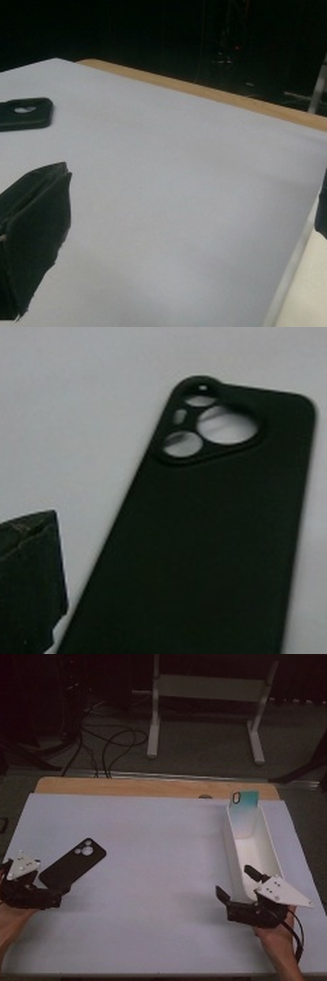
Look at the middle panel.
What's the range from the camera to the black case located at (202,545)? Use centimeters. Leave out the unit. 17.5
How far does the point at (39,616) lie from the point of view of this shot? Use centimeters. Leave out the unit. 8.3
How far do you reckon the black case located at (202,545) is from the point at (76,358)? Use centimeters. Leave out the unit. 16.0
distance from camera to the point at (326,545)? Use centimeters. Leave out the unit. 17.9
